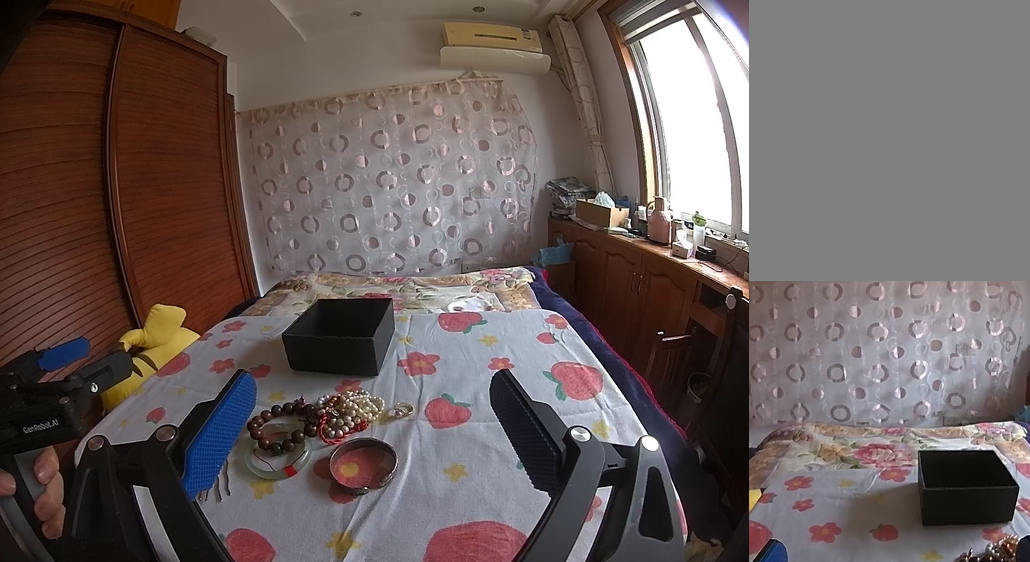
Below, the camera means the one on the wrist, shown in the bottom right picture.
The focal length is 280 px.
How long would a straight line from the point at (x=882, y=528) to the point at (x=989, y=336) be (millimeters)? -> Roughly 2119 mm in a straight line.
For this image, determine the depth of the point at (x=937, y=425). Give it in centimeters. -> Roughly 233.0 cm.
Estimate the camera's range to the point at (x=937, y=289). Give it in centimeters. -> The camera is 202.3 cm from the point at (x=937, y=289).
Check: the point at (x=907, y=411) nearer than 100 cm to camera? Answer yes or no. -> No.
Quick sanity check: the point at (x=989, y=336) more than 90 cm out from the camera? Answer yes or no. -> Yes.
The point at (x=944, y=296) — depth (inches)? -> It's 80.3 in away.
